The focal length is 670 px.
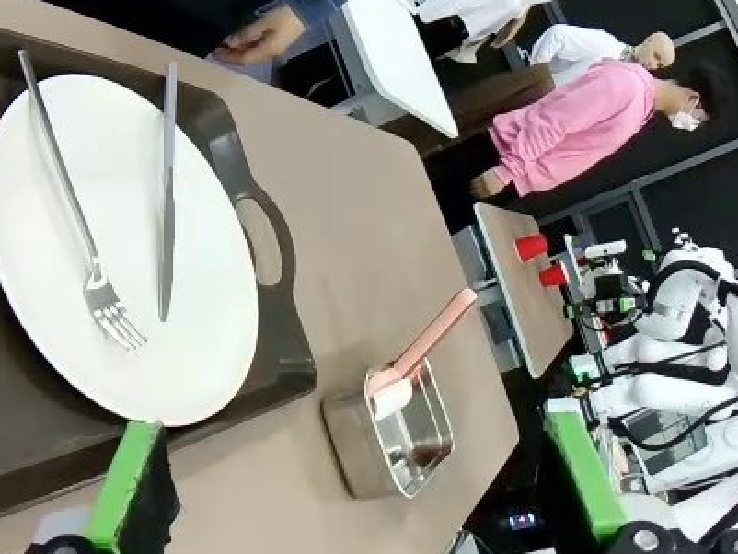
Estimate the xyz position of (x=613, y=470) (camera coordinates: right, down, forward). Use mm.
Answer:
(1024, 812, 2598)

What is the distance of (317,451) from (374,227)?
1.288ft

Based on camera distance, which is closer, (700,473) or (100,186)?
(100,186)

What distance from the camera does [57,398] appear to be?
353 millimetres

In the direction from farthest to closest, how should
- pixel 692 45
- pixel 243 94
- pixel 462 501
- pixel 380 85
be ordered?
pixel 692 45, pixel 380 85, pixel 462 501, pixel 243 94

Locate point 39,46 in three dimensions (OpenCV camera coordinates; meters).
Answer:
(-0.220, -0.153, 0.392)

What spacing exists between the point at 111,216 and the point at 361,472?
32.0cm

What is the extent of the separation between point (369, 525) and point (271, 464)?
15.5cm

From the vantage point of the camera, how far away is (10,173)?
13.88 inches

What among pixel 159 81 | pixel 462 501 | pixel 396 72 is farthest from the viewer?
pixel 396 72

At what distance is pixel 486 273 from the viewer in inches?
93.06

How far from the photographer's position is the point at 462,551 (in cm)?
111.5

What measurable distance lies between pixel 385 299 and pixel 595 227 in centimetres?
409.1

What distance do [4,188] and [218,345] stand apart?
19.9cm

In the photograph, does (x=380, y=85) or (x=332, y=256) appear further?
(x=380, y=85)

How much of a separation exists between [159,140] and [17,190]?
16.1 centimetres

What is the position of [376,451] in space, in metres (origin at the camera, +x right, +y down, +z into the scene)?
(0.007, 0.156, 0.583)

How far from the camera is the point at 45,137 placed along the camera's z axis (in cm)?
38.9

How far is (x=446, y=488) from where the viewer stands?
0.812 m

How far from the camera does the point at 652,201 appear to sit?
443.1 cm

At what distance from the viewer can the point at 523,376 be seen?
2.055 metres

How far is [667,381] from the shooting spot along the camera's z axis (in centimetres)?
197.8

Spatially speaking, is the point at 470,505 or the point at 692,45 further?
the point at 692,45
